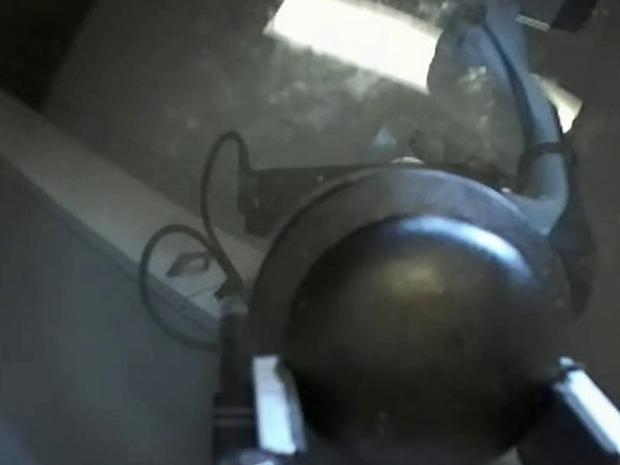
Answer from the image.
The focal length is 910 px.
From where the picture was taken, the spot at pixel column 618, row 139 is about 0.210 meters away.
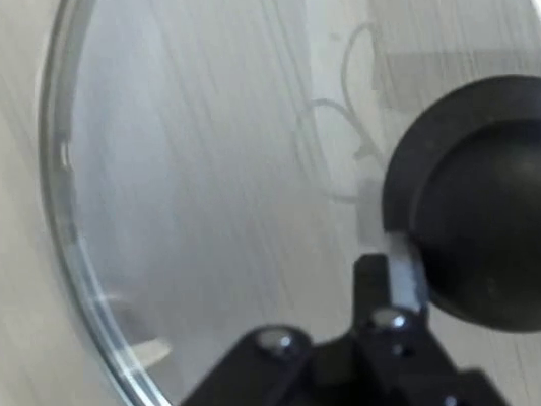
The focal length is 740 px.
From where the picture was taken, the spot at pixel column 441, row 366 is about 0.109 meters away.
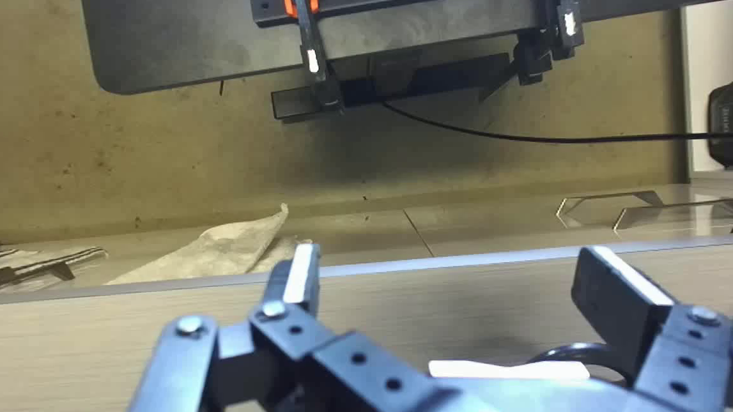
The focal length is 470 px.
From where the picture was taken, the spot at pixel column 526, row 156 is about 1.361 meters away.
